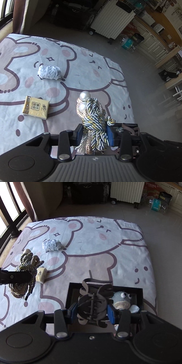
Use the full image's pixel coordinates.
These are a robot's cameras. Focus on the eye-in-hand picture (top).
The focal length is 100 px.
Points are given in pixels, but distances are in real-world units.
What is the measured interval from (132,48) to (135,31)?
0.334 metres

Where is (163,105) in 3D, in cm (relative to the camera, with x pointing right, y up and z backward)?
(98.6, -16.6, -115.8)

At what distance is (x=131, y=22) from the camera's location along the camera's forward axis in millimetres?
1341

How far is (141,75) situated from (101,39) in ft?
2.194

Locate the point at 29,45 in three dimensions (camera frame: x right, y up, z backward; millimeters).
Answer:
(-285, 220, -394)

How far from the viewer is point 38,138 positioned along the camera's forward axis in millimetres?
80

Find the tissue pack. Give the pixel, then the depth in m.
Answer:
(35, 107), 0.261 m

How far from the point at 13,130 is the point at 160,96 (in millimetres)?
1536

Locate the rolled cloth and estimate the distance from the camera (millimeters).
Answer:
(49,73), 331 millimeters

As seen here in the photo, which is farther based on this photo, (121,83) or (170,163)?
(121,83)

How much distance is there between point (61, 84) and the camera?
1.213ft

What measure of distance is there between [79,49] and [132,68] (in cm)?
83.0

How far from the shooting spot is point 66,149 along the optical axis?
0.065 metres

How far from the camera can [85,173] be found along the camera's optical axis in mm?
42

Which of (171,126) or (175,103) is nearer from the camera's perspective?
(171,126)

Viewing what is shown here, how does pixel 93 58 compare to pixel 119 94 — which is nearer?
pixel 119 94

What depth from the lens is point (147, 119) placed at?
80.2cm

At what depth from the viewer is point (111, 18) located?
3.069ft

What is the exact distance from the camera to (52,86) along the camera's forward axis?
13.70 inches
